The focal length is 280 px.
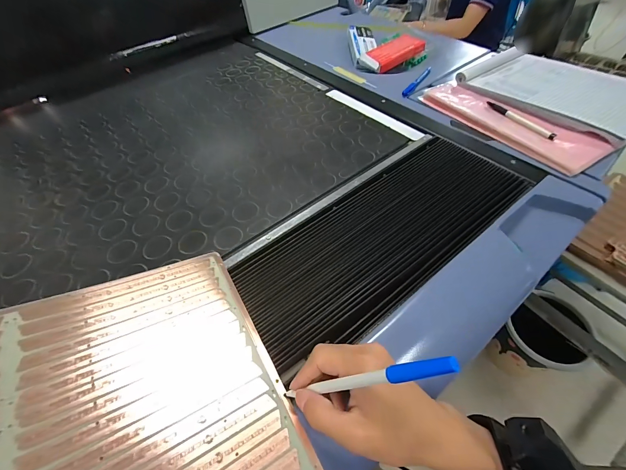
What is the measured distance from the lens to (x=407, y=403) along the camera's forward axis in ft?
0.72

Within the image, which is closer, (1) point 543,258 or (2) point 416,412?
(2) point 416,412

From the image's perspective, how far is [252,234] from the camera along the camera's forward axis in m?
0.41

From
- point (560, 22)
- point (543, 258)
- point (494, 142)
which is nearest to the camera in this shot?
point (543, 258)

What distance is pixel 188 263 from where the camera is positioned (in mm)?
367

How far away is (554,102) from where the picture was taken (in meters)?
0.54

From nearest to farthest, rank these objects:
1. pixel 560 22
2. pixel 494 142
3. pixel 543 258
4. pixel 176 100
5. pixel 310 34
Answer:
pixel 543 258, pixel 494 142, pixel 176 100, pixel 310 34, pixel 560 22

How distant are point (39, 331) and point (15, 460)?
0.360 ft

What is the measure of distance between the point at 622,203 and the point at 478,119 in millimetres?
474

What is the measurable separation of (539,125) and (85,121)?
961mm

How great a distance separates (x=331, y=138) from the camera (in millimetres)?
534

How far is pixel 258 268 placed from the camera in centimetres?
37.1

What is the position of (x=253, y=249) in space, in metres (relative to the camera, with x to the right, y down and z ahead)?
(-0.082, 0.020, 0.389)

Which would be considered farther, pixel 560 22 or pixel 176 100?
pixel 560 22

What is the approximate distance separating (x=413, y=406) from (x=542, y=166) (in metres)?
0.42

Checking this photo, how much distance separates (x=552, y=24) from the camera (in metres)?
1.75

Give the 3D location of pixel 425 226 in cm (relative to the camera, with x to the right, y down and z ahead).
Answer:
(15.4, -1.2, 38.3)

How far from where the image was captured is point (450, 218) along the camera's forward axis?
387 mm

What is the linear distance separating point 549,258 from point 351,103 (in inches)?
17.78

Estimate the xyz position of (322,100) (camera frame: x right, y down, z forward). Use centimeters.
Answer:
(2.1, -29.7, 62.0)

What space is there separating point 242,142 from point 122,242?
277 mm

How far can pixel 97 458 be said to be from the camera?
221mm

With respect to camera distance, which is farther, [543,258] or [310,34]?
[310,34]
